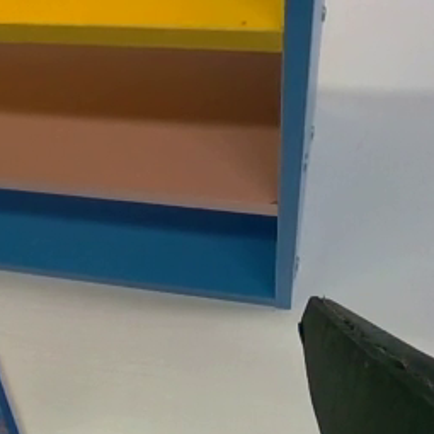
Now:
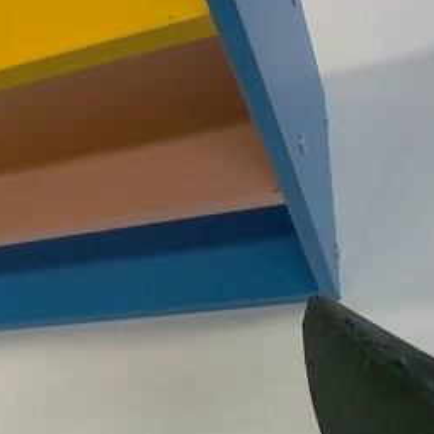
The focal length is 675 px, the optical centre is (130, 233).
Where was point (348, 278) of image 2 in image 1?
[300, 288]
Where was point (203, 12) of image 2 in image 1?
[276, 28]
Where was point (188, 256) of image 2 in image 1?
[153, 233]
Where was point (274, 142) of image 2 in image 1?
[292, 160]
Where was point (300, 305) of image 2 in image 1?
[256, 305]
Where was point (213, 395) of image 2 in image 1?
[153, 374]
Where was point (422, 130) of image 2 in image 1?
[398, 166]
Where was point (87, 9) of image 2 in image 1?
out of view
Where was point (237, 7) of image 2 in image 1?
[311, 33]
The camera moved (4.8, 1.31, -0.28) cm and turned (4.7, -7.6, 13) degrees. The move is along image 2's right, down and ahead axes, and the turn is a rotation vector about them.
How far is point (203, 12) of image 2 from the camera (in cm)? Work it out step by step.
Match in image 1: (276, 28)
Lens distortion: small
Corrected for the turn = (276, 28) rotated by (-4.7, 7.6, -13) degrees = (323, 43)
Parallax in x = 323 - 203 = 120 px
Pixels from centre = 323 - 130 = 193 px
Depth = (focal length × move right - pixels from centre × move ahead) / parallax = (675 × 4.8 - 193 × (-0.28)) / 120 = (3240 - (-54.04)) / 120 = 3294.04 / 120 = 27.5 cm
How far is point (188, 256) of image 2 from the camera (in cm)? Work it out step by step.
Match in image 1: (153, 233)
Lens distortion: small
Corrected for the turn = (153, 233) rotated by (-4.7, 7.6, -13) degrees = (249, 273)
Parallax in x = 249 - 188 = 61 px
Pixels from centre = 249 - 130 = 119 px
Depth = (focal length × move right - pixels from centre × move ahead) / parallax = (675 × 4.8 - 119 × (-0.28)) / 61 = (3240 - (-33.32)) / 61 = 3273.32 / 61 = 53.7 cm
